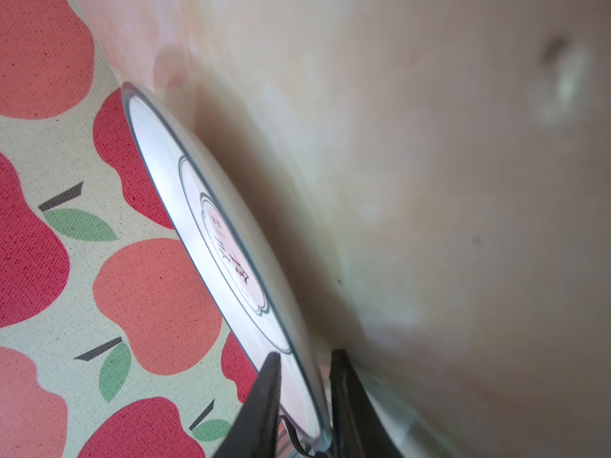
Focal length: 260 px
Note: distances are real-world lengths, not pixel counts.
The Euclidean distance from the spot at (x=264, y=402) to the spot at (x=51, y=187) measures 13.8 inches.
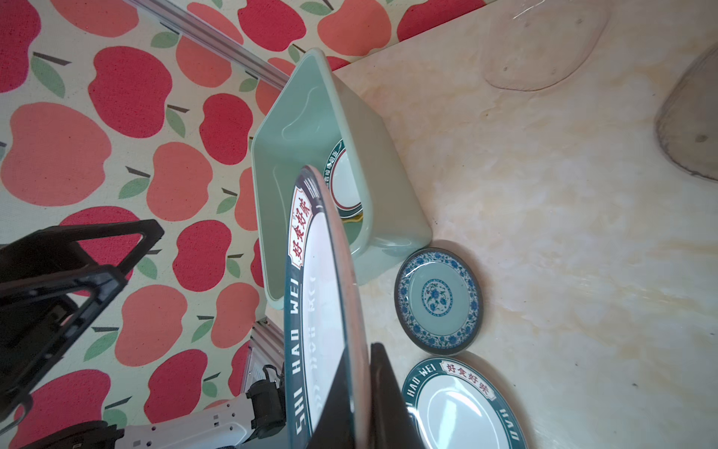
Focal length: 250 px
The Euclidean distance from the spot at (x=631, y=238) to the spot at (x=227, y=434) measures 24.8 inches.
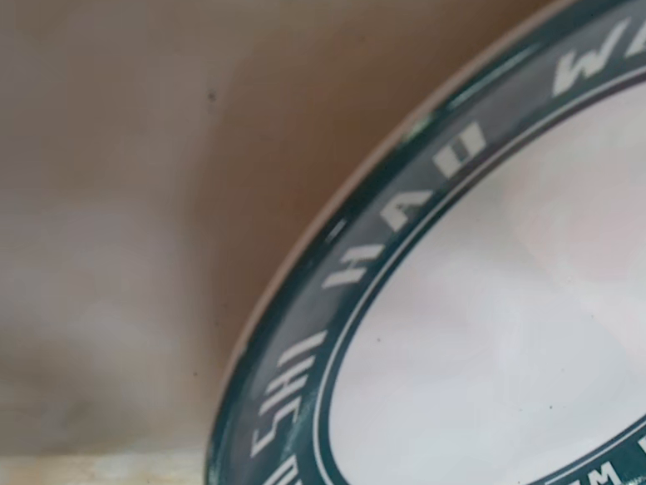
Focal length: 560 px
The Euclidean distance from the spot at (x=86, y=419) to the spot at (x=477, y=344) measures 3.0 inches.
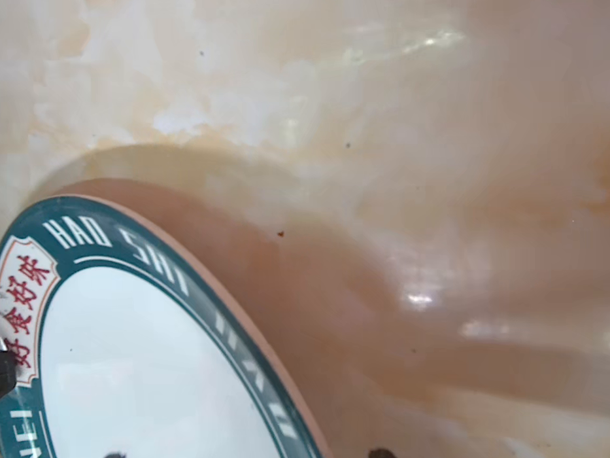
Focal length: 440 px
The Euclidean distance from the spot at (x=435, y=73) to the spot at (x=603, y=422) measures 2.9 inches.
